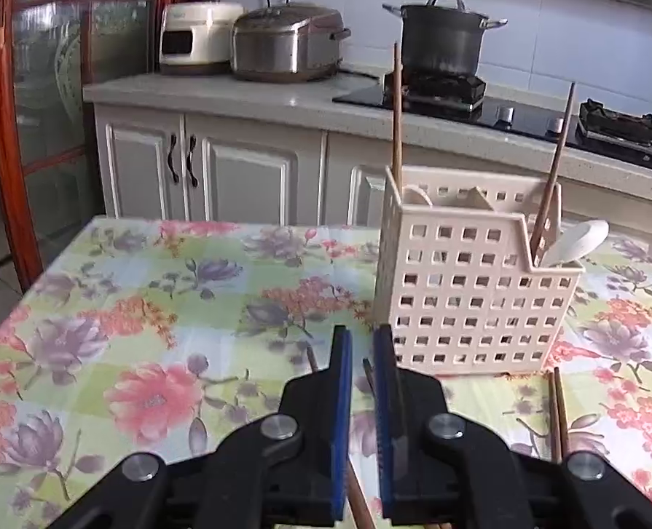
Q: What distance is the spot at (444, 281) from the camera at? Use a full sentence.
A: Judging by eye, the spot at (444, 281) is 29.7 cm from the camera.
Q: What distance is the table at (74, 334) from the camera at? Use a full sentence.
A: Judging by eye, the table at (74, 334) is 36.2 cm from the camera.
Q: What distance is the white spoon at (577, 239) from the camera at? Use a full sentence.
A: Judging by eye, the white spoon at (577, 239) is 30.4 cm from the camera.
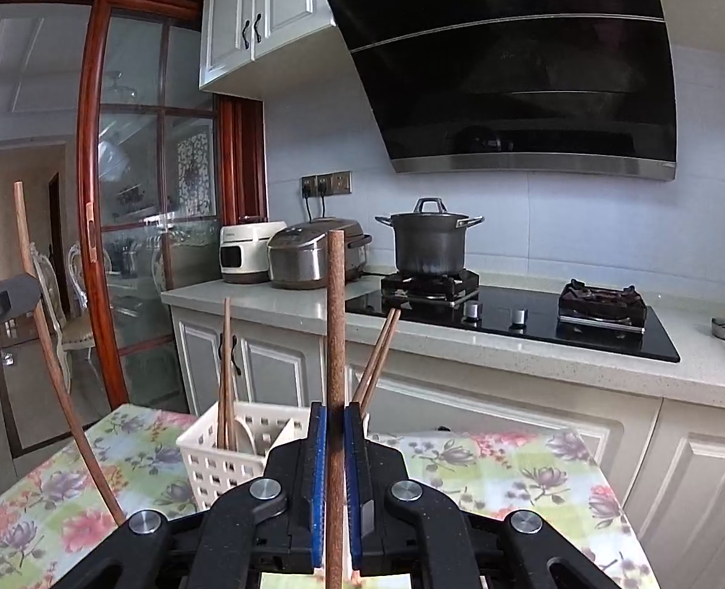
Q: What distance is the white basket at (208, 464) from the camera at? Use a full sentence.
A: Judging by eye, the white basket at (208, 464) is 27.1 cm from the camera.
Q: What distance is the spot at (593, 55) from the camera at? Use a full sentence.
A: Judging by eye, the spot at (593, 55) is 68.0 cm from the camera.
Q: What distance is the spot at (270, 129) from the camera at? Use a full sentence.
A: Judging by eye, the spot at (270, 129) is 164.9 cm from the camera.
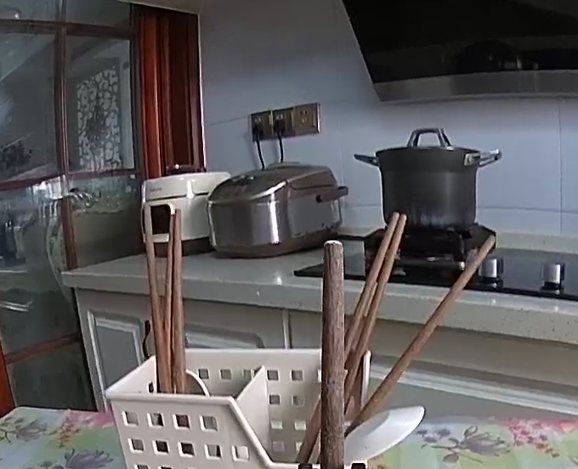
Q: What distance is the white perforated utensil basket at (197, 464) from the camera at? Use a full sentence.
A: Judging by eye, the white perforated utensil basket at (197, 464) is 27.8 cm from the camera.
Q: What distance is the spot at (297, 230) from the camera at? Use a full sentence.
A: Judging by eye, the spot at (297, 230) is 125.1 cm from the camera.
Q: What distance is the white spoon at (393, 430) from the camera at? Use a full sentence.
A: Judging by eye, the white spoon at (393, 430) is 25.6 cm from the camera.
